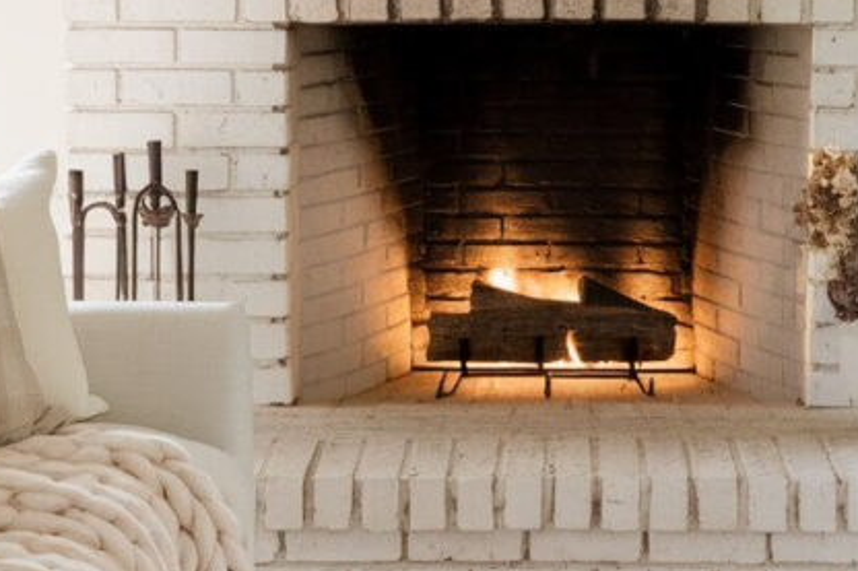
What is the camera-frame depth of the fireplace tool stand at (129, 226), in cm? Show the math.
Edge pixels: (154, 139), (154, 300)
Physical span parallel to the image plane: about 28.3 cm
Span in the image = 300 - 139 = 161 px
Focal length: about 2160 px
Distance from the camera = focal length * physical span / span in the image = 2160 * 28.3 / 161 = 379.7 cm
